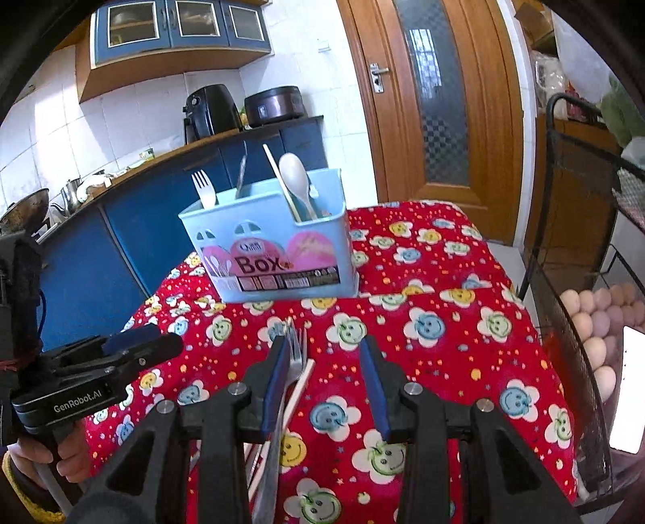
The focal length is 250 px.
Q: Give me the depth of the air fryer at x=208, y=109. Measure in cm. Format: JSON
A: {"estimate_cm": 78.1}
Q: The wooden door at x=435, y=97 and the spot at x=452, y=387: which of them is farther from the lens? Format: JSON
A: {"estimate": "wooden door at x=435, y=97"}
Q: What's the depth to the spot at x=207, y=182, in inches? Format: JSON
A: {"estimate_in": 10.8}
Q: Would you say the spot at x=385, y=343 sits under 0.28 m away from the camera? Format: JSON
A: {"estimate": true}
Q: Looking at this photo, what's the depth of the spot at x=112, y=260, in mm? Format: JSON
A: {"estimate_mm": 484}
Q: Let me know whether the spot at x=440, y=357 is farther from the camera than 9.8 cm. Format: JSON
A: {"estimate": true}
